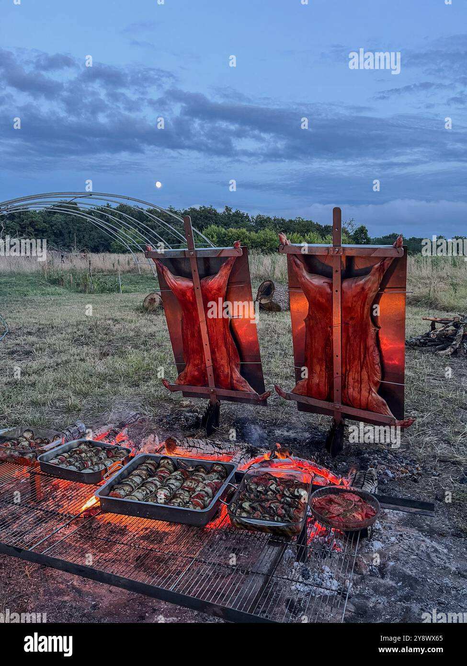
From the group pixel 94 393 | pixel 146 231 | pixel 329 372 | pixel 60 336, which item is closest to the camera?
pixel 329 372

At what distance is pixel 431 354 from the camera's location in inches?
392

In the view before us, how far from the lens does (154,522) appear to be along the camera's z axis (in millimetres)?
3869

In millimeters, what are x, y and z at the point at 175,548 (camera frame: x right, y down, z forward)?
(-452, 1682, 3537)

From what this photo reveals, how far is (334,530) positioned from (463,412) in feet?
13.6

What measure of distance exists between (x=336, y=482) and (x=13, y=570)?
2.90 meters

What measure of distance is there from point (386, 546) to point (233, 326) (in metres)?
2.73

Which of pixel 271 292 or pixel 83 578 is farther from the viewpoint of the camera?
pixel 271 292

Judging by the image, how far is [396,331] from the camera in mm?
4438

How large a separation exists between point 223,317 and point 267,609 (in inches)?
119

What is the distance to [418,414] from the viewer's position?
267 inches

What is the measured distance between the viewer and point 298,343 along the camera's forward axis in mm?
5168

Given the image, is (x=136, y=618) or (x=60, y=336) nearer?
(x=136, y=618)

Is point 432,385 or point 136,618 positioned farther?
point 432,385

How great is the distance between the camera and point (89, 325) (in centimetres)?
1336

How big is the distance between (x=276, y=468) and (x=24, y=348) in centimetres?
858

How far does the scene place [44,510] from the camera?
151 inches

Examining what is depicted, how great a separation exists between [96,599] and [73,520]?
664 mm

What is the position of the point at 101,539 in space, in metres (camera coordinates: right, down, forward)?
(-1.00, 1.57, 3.45)

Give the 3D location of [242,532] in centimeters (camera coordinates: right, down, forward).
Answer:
(7, 154, 351)

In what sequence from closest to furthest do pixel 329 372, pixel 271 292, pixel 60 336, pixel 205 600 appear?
1. pixel 205 600
2. pixel 329 372
3. pixel 60 336
4. pixel 271 292

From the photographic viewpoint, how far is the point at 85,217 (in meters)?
13.8

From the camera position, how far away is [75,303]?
17641 millimetres
